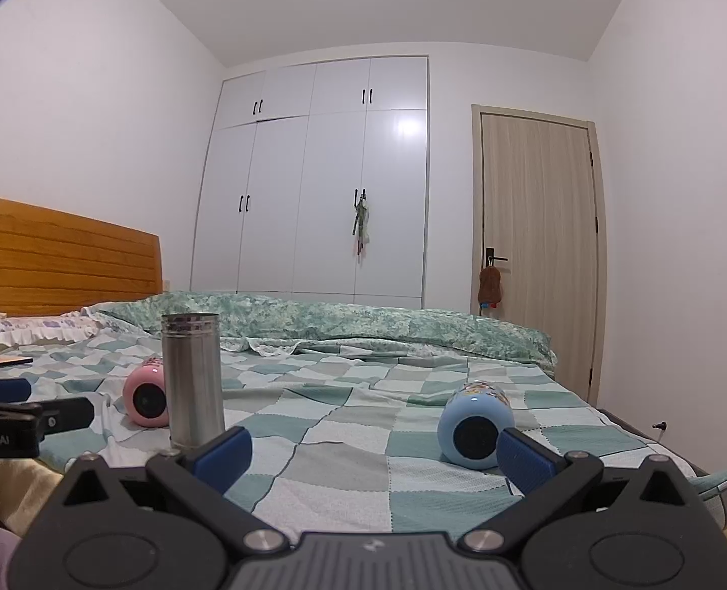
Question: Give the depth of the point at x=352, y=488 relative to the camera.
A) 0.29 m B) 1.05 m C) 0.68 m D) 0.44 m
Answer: A

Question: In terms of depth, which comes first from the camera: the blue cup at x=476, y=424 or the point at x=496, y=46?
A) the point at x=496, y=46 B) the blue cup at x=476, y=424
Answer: B

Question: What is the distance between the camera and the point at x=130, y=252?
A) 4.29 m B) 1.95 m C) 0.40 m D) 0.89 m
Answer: B

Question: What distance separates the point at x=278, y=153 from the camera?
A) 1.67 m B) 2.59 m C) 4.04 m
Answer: B

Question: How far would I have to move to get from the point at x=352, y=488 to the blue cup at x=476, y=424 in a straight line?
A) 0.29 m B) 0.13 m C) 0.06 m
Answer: B

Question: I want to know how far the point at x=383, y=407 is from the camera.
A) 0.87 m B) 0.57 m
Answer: B

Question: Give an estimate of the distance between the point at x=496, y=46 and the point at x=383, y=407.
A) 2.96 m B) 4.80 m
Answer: A

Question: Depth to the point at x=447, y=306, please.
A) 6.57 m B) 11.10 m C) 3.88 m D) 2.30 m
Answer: D

